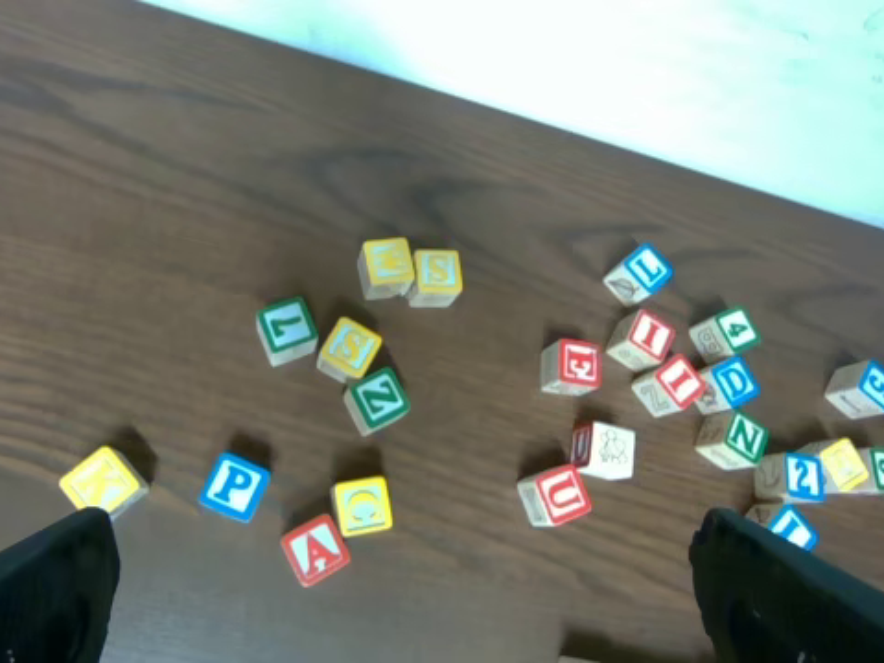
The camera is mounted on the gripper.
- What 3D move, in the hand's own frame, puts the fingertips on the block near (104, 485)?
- left by 15.8 cm, down by 14.1 cm and forward by 17.8 cm
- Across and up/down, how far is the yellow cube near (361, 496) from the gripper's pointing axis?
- left by 2.2 cm and down by 16.4 cm
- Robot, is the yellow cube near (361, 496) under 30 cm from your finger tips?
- yep
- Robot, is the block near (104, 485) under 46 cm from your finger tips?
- yep
